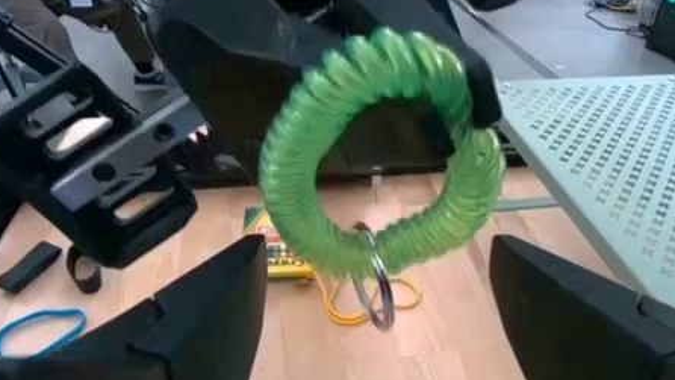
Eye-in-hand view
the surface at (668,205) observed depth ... 31.5 centimeters
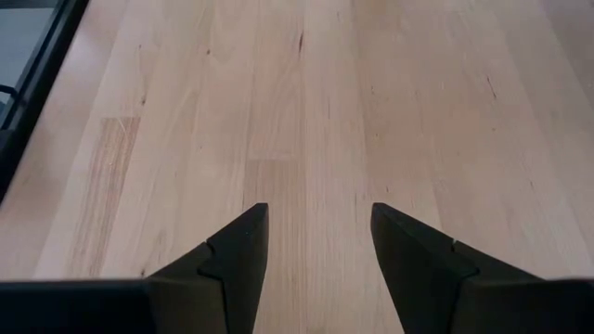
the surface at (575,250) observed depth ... 20.0 centimeters
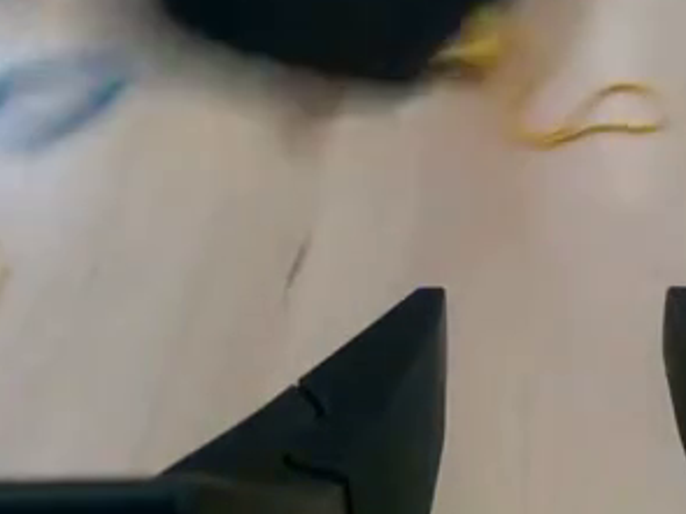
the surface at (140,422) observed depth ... 31.6 centimeters
